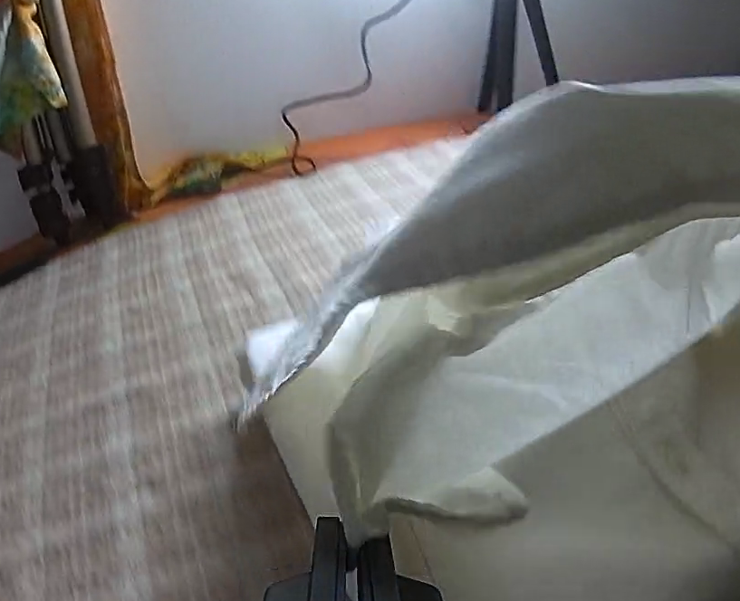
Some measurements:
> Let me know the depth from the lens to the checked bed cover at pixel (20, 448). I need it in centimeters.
Somewhere near 23.4 centimeters.
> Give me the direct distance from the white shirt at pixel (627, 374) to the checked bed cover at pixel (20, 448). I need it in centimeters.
It comes to 27.3 centimeters.
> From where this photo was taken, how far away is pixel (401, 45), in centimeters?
Close to 49.2 centimeters.
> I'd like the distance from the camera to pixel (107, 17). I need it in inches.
14.7 inches or so.
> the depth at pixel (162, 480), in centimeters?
Somewhere near 21.6 centimeters.
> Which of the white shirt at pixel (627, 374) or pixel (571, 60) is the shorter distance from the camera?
Looks like the white shirt at pixel (627, 374).
